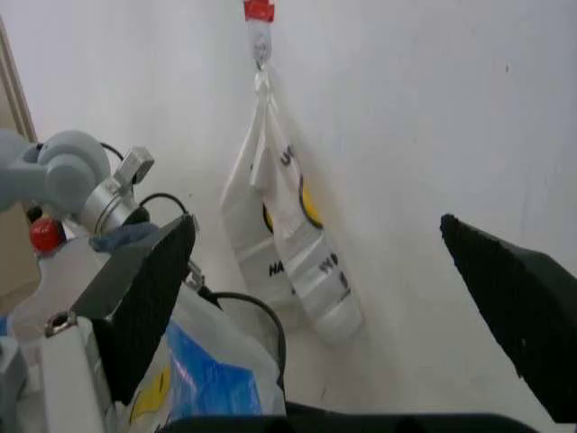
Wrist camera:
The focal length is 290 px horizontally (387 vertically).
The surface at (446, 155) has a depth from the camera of 46 cm.
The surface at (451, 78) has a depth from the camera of 44 cm.
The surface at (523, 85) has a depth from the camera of 41 cm.
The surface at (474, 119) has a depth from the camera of 44 cm.
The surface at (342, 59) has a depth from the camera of 49 cm.
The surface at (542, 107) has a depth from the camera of 40 cm.
